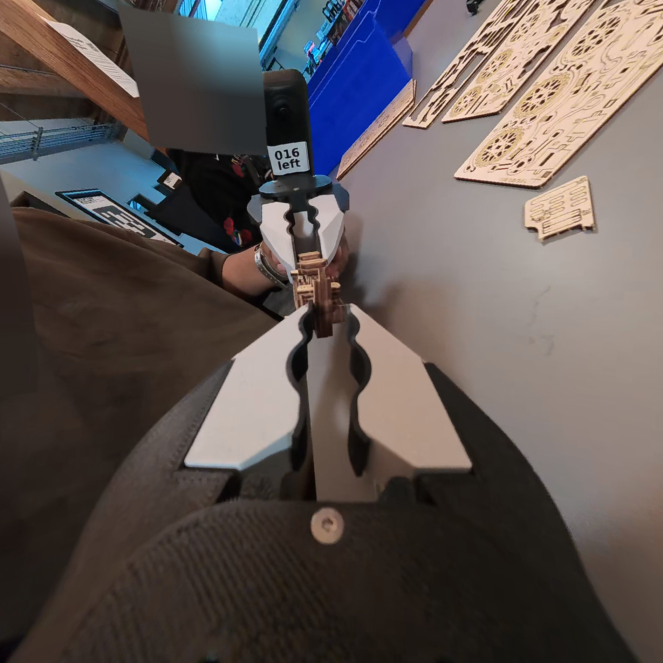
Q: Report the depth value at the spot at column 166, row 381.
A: From where the picture was taken, the spot at column 166, row 381 is about 270 mm away.
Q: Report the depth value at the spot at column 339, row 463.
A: From where the picture was taken, the spot at column 339, row 463 is about 190 mm away.
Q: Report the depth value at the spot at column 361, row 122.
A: From where the picture was taken, the spot at column 361, row 122 is about 513 mm away.
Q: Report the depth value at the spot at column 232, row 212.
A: From where the picture was taken, the spot at column 232, row 212 is about 1106 mm away.
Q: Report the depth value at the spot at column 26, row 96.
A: From where the picture was taken, the spot at column 26, row 96 is about 3468 mm away.
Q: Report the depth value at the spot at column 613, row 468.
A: From where the picture was taken, the spot at column 613, row 468 is about 95 mm away.
